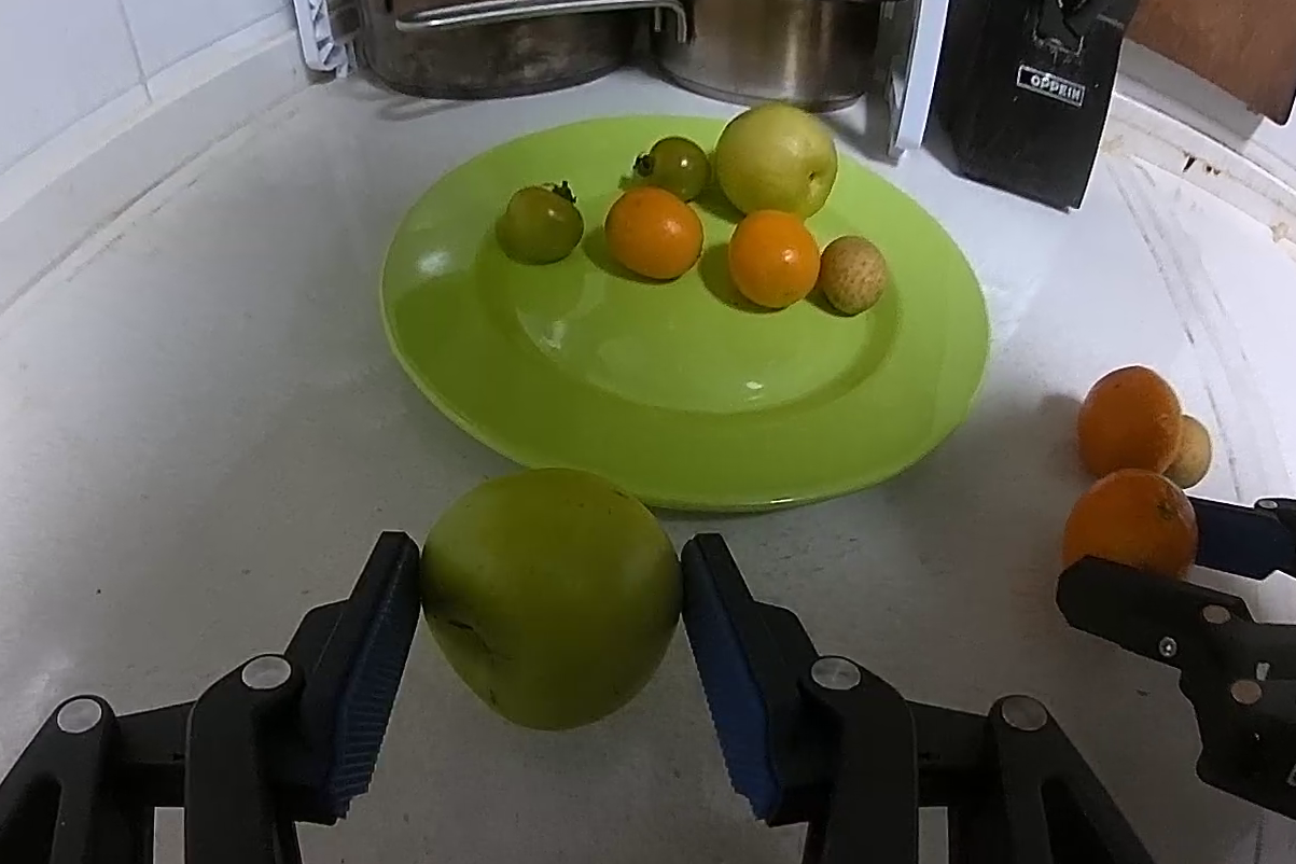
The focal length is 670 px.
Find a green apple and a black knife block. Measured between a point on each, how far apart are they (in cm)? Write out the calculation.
Green apple: at (553, 597), depth: about 10.0 cm
Black knife block: at (1020, 133), depth: about 27.6 cm
Offset in the image plane: about 30.5 cm
Depth offset = 27.6 - 10.0 = 17.6 cm
Distance = sqrt(offset in the image plane^2 + depth offset^2) = sqrt(30.5^2 + 17.6^2) = 35.2 cm
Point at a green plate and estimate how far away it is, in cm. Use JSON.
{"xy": [666, 435], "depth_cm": 18.1}
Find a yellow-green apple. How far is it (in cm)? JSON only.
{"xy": [776, 157], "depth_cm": 23.6}
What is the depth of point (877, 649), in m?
0.143
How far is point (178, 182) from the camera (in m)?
0.344
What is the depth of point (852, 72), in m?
0.351
